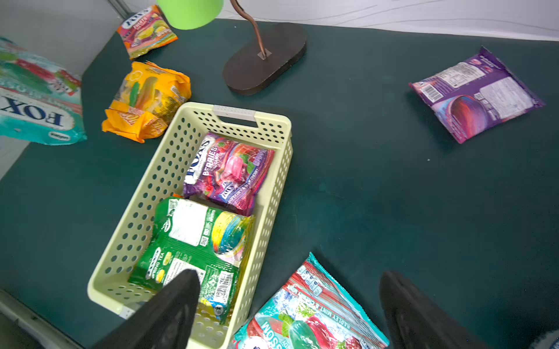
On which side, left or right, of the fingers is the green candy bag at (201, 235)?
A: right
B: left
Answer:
B
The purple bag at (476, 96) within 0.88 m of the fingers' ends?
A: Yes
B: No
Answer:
A
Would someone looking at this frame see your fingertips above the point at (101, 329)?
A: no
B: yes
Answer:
B
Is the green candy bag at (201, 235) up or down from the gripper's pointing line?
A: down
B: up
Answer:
A
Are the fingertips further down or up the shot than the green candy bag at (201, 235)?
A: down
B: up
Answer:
A
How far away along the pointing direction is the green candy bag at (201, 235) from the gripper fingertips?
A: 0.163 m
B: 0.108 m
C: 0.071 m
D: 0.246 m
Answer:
A
